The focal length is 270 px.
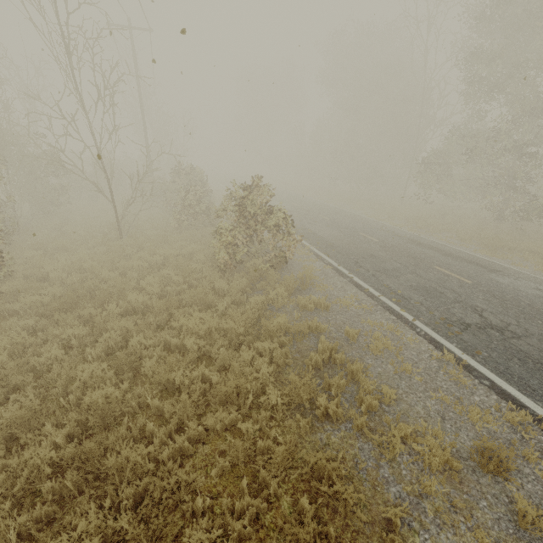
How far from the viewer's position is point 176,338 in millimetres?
6430

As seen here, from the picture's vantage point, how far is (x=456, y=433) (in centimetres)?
436

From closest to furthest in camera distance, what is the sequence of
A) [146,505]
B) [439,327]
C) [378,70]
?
[146,505] → [439,327] → [378,70]

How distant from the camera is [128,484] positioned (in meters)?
3.65

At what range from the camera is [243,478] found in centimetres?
388

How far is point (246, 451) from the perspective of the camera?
4176 millimetres

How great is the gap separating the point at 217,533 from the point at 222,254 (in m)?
7.28

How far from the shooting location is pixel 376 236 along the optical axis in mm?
14555

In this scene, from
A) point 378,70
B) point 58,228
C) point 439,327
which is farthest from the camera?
point 378,70

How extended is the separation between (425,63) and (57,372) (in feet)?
93.8

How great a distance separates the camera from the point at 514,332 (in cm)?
675

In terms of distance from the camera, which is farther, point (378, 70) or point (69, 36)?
point (378, 70)

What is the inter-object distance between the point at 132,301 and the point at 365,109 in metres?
31.1

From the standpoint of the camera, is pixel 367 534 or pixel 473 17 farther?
pixel 473 17

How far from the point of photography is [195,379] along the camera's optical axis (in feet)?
17.6

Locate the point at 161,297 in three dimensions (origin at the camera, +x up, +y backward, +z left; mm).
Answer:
(-809, -8484, 3434)

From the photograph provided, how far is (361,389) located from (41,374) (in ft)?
20.6

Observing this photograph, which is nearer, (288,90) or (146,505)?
(146,505)

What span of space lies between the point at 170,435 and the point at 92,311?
13.5ft

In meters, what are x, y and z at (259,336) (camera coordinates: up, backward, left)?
(-1.64, -6.86, 0.31)

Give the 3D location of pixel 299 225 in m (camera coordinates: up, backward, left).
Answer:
(2.79, -16.41, -1.67)

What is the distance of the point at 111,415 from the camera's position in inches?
175
